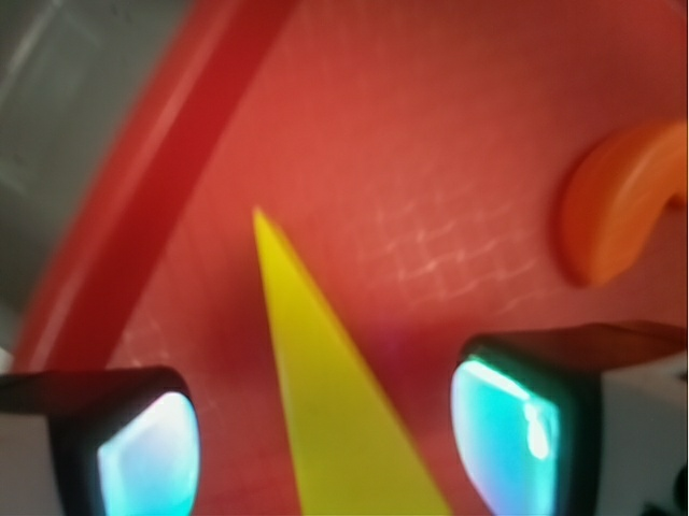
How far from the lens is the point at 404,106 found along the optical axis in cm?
9.0

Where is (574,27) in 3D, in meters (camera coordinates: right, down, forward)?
(0.070, -0.067, 0.091)

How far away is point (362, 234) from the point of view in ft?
0.294

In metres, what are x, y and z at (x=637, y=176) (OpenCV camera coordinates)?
(0.071, -0.020, 0.074)

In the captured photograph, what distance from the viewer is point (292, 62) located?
0.301 feet

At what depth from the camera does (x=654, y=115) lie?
9.0 cm

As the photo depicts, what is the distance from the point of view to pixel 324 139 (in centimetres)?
9.0

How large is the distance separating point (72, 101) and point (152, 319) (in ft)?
0.294

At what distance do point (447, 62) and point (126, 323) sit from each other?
107mm

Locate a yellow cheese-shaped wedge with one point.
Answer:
[328, 398]

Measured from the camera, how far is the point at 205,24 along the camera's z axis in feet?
0.256

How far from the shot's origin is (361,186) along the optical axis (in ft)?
0.295

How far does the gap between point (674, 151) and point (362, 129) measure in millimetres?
75

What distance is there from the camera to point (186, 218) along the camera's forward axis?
9.0 centimetres

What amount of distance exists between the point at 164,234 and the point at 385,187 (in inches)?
2.25
